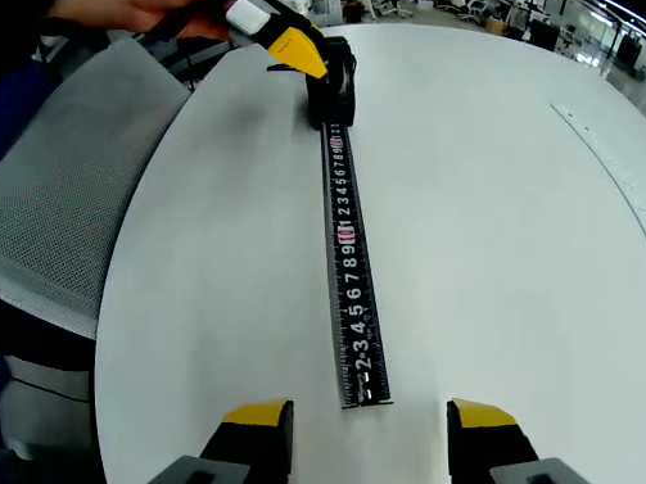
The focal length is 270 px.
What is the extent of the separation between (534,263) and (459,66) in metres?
0.35

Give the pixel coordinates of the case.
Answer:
(330, 75)

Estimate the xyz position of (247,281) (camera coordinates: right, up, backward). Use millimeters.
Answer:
(-52, -26, -179)

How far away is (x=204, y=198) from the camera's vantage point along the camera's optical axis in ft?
0.76

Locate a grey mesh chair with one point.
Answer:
(55, 177)

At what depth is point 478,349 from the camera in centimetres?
12.9

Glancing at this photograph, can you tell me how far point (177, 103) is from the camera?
394mm

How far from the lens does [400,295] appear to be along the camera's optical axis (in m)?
0.16

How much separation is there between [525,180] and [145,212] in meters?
0.37

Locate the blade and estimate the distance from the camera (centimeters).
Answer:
[351, 256], 16.2 centimeters

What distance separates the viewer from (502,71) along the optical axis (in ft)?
1.06

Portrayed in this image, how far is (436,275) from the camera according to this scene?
15.8 cm

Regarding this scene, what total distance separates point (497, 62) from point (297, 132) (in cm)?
41.6

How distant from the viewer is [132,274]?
0.21 metres

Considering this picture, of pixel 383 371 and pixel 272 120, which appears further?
pixel 272 120

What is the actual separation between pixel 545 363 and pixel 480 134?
0.22 meters

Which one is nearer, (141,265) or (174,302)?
(174,302)

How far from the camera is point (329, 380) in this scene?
0.450ft

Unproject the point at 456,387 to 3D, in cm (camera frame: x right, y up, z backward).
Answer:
(7.2, -7.9, -12.1)

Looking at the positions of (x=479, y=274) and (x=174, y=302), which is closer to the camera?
(x=479, y=274)
